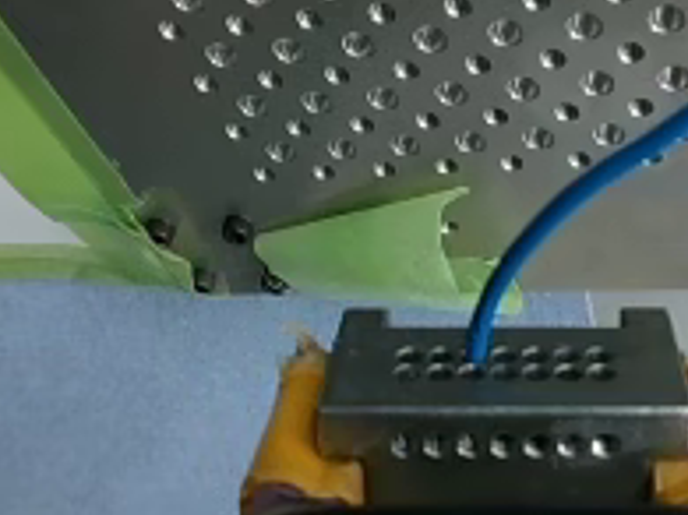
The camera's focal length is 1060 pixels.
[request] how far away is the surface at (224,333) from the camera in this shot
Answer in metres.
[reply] 0.465 m.
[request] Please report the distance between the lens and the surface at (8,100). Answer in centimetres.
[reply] 33.9 cm.
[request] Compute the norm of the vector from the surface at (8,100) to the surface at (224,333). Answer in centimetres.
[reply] 15.7 cm.
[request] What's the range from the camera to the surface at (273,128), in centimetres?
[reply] 32.0 cm.
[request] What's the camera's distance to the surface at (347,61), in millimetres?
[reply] 289 mm.
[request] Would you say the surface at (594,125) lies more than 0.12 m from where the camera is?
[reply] Yep.
